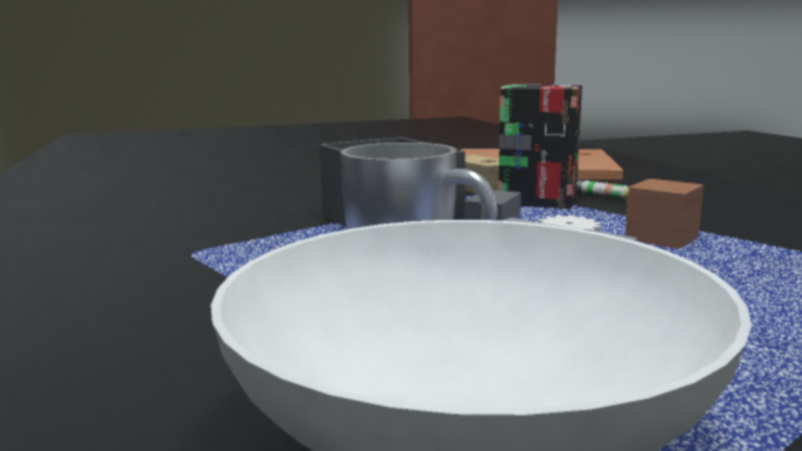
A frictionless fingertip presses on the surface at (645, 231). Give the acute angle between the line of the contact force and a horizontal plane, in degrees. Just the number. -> 0
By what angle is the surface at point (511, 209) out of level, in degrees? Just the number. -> 90
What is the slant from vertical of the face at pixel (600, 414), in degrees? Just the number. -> 8
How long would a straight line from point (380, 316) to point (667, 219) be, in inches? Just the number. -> 10.7
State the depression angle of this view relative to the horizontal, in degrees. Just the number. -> 15
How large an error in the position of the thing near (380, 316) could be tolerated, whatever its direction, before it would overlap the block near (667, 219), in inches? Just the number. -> 7.6
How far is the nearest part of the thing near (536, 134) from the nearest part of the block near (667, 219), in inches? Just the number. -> 3.3
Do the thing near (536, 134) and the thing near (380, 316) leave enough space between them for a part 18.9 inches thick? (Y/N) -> N
